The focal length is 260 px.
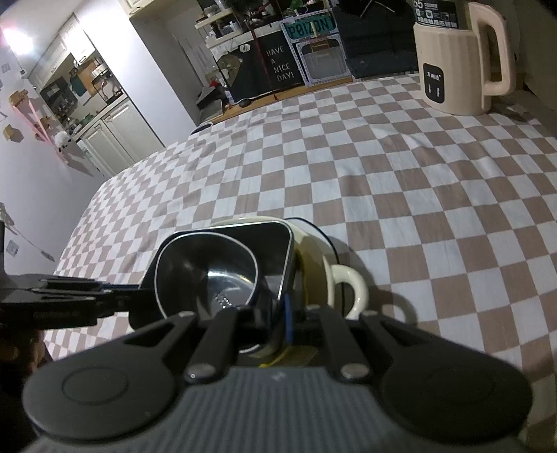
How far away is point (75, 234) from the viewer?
62.1 centimetres

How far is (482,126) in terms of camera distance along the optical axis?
0.29 meters

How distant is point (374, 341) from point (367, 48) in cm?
201.5

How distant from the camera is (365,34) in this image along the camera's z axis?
133.1 centimetres

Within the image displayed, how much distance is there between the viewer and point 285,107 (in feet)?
1.74

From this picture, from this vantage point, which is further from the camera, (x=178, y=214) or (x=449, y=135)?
(x=178, y=214)

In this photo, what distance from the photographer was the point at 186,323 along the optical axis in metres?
0.08

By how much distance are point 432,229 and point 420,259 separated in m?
0.04

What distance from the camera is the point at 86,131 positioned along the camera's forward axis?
207.9 cm

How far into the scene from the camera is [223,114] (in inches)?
81.80

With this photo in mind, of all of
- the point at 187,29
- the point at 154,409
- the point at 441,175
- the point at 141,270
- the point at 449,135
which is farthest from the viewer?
the point at 187,29

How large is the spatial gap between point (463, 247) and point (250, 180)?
0.32m

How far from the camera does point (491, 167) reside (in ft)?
0.82

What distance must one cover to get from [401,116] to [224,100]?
7.156ft

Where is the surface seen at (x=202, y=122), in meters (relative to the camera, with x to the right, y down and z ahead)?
(-0.705, -1.051, 2.155)

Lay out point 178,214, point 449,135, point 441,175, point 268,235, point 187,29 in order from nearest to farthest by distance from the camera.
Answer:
point 268,235 < point 441,175 < point 449,135 < point 178,214 < point 187,29

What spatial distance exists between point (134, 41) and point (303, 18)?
1.34 metres

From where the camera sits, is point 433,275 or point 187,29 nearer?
point 433,275

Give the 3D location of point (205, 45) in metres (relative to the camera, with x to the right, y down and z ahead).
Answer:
(-0.687, -1.791, 1.870)

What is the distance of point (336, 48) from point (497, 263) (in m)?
1.94

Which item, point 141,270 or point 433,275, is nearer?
point 433,275

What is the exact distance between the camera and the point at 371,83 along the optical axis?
48.5cm

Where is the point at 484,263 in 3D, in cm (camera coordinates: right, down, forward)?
(20.2, 2.6, 19.5)
